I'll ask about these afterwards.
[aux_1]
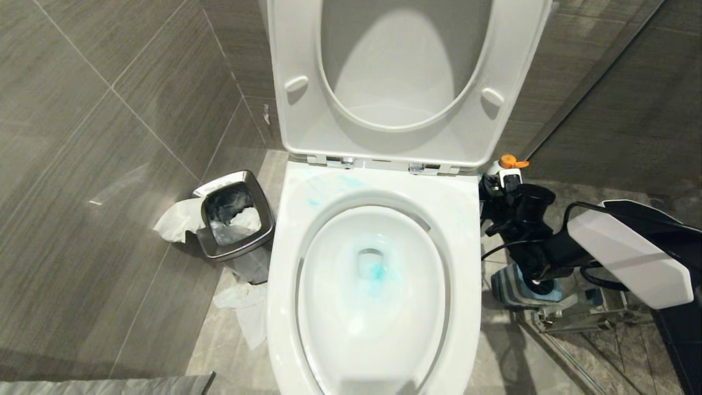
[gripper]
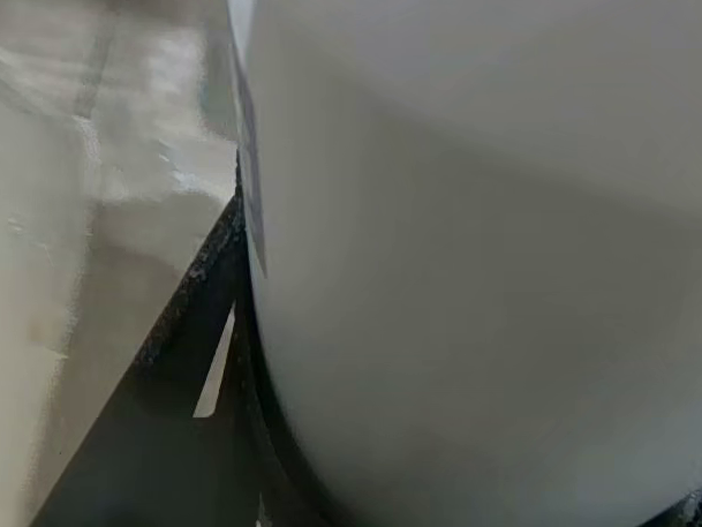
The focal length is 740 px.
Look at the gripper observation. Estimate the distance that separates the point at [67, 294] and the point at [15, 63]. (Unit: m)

Roughly 0.155 m in a straight line.

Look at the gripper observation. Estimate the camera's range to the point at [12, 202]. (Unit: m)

That's 0.426 m.

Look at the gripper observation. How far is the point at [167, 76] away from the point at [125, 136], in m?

Close to 0.049 m.

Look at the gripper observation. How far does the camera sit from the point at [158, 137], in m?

About 0.459 m.

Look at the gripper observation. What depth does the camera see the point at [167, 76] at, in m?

Roughly 0.472 m.

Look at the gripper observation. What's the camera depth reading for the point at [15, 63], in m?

The camera is 0.458 m from the point at [15, 63].

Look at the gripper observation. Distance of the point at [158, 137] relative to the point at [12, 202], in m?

It comes to 0.092 m.

